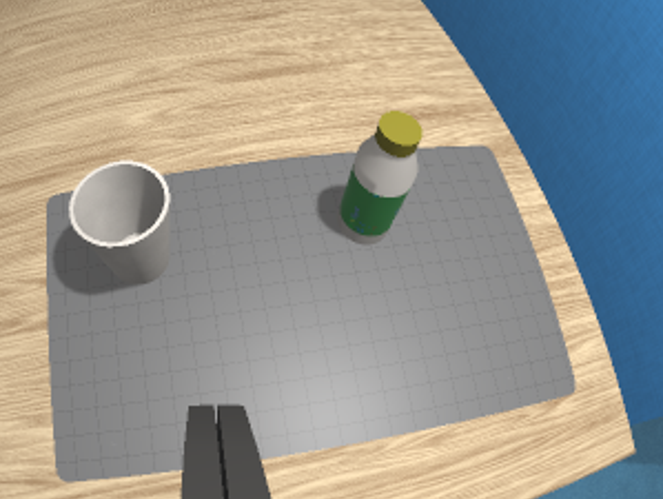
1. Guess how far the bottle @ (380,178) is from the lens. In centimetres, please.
35.6cm
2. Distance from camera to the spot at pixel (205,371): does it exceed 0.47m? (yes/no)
no
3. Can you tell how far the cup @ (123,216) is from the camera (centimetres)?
37.5cm
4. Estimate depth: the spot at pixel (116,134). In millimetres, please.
449mm
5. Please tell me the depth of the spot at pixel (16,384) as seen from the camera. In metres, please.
0.327m
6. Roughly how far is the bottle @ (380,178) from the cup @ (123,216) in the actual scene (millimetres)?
198mm
